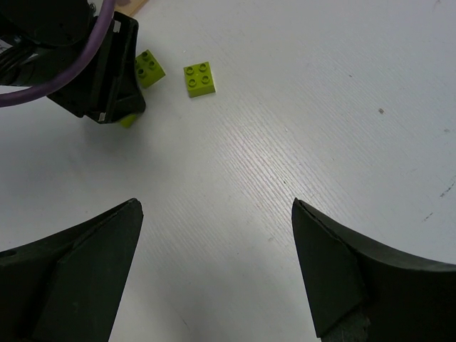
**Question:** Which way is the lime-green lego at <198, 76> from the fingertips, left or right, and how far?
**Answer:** 3.1 cm to the left

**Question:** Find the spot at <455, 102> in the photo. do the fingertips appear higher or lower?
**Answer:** lower

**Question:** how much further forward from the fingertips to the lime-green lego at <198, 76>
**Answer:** approximately 21.9 cm

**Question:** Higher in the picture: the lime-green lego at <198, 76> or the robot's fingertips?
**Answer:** the lime-green lego at <198, 76>

